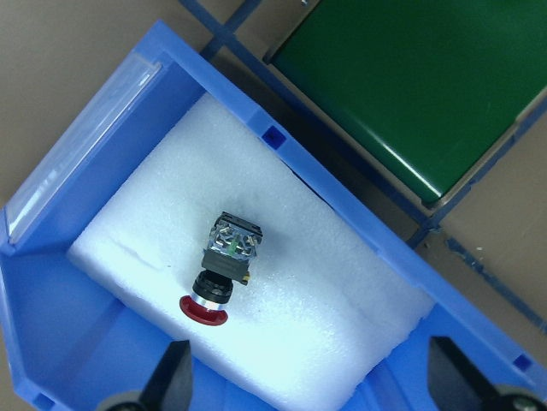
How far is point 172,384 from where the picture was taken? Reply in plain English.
In camera coordinates, point 172,384 has a depth of 11.6 centimetres.
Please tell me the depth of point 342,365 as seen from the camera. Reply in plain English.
From where the picture was taken, point 342,365 is about 35.5 centimetres away.
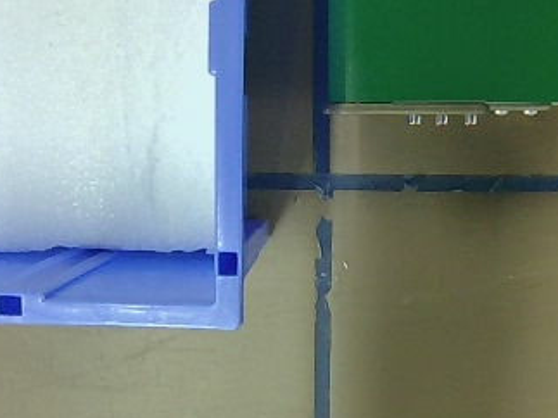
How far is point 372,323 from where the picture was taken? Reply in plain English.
In camera coordinates, point 372,323 has a depth of 49.5 centimetres.
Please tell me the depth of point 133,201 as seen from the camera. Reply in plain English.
From where the picture was taken, point 133,201 is about 46.5 centimetres away.
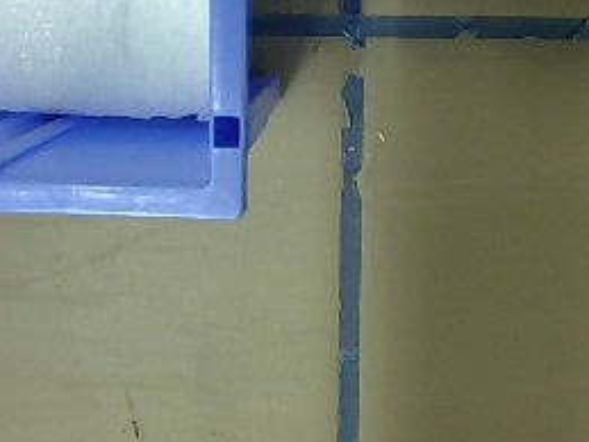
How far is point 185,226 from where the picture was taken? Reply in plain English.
In camera coordinates, point 185,226 has a depth of 50.5 centimetres.
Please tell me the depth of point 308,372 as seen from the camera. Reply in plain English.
From where the picture was taken, point 308,372 is about 52.1 centimetres away.
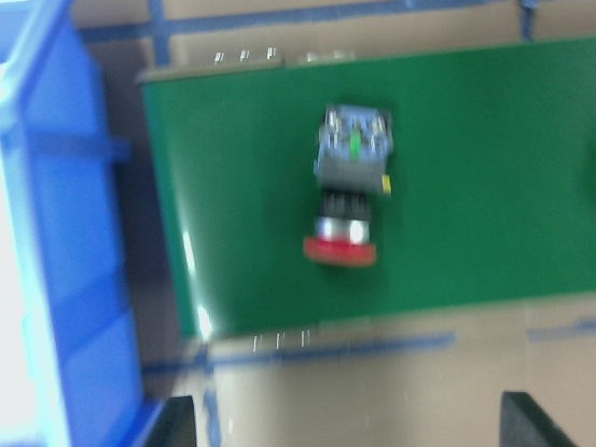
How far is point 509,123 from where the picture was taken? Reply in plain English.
In camera coordinates, point 509,123 has a depth of 28.4 centimetres.
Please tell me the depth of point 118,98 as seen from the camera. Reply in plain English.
From where the picture was taken, point 118,98 is about 34.8 centimetres away.
